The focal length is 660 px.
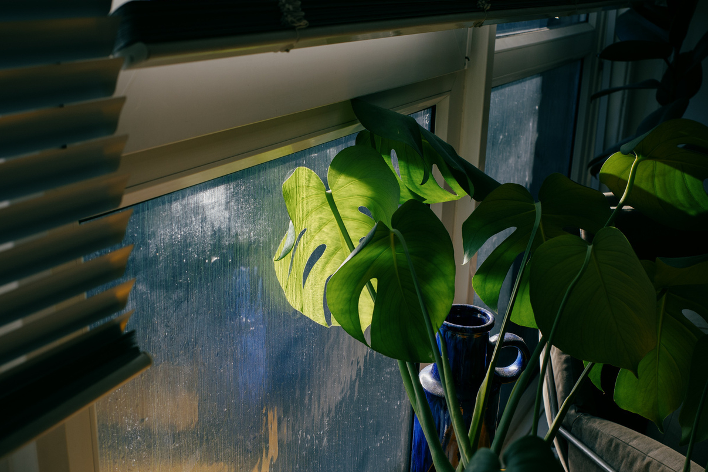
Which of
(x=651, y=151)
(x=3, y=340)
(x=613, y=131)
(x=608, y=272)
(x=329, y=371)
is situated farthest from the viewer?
(x=613, y=131)

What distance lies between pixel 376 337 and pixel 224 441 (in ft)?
1.07

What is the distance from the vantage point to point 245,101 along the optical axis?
69 cm

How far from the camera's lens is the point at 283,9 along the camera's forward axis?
0.61 m

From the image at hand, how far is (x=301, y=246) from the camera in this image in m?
0.85

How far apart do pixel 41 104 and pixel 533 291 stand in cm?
44

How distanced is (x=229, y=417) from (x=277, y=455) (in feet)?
0.49

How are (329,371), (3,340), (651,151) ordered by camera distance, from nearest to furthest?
(3,340), (651,151), (329,371)

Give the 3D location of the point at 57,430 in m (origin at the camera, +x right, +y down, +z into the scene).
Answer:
(-0.26, 0.17, 0.57)

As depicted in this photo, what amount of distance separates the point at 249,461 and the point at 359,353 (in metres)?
0.31

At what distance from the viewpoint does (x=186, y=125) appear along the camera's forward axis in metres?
0.63

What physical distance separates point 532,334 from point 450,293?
59.4 inches

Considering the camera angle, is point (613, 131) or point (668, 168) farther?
point (613, 131)

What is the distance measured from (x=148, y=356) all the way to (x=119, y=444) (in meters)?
0.23

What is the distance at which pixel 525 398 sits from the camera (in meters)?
1.99

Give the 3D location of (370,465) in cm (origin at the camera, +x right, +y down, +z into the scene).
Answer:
(3, 45, 126)

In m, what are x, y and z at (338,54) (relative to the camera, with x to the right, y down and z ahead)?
(-0.02, -0.23, 0.83)

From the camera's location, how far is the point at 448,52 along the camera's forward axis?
1.12m

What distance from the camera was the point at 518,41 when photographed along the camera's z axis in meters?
1.55

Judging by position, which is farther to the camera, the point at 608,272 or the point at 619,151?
the point at 619,151

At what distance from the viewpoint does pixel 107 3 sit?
0.47m

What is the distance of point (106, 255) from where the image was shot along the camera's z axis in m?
0.52

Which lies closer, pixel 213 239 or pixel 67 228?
pixel 67 228
